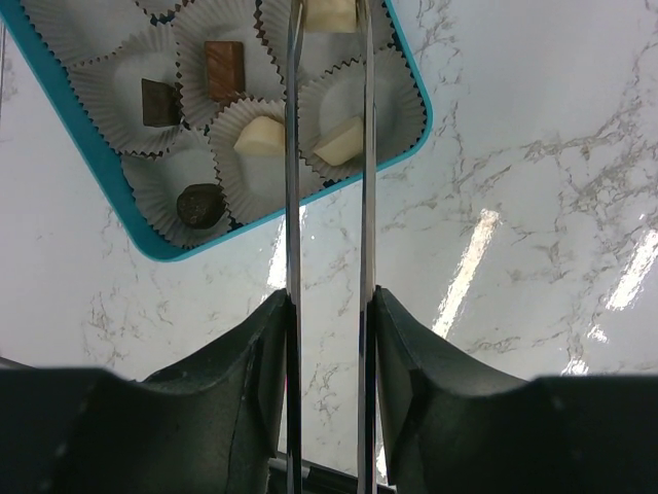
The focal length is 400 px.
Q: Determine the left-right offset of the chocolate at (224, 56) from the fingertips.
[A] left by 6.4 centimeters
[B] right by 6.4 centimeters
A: [A] left by 6.4 centimeters
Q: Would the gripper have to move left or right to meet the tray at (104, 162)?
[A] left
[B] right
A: [A] left
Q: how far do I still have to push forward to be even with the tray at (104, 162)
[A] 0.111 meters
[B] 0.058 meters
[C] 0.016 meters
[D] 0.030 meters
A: [A] 0.111 meters
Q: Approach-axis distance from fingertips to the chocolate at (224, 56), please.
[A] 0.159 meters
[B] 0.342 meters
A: [A] 0.159 meters
